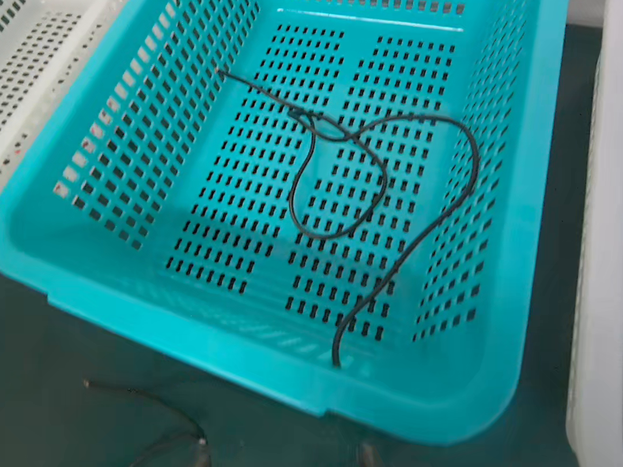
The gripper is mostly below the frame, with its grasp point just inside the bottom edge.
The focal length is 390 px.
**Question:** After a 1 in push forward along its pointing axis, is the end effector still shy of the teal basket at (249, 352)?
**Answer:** Yes.

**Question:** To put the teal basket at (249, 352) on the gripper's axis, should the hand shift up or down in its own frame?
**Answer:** Down.

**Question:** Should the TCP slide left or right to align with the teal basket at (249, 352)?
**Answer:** left

